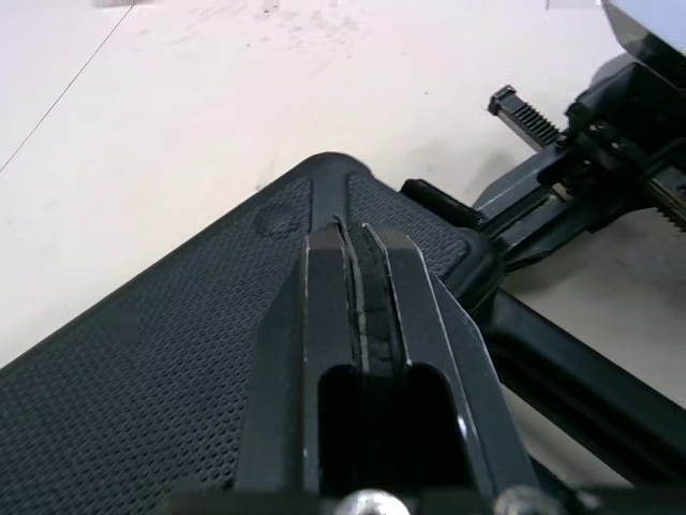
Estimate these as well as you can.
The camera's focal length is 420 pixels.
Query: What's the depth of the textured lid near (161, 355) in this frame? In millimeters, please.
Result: ~103 millimeters
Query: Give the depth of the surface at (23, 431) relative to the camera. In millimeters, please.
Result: ~98 millimeters
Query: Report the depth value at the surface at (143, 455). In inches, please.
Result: ~3 inches
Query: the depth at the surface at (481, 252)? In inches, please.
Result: ~4 inches
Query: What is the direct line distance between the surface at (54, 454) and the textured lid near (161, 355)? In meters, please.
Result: ~0.03 meters
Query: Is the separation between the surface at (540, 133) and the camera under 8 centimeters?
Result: no
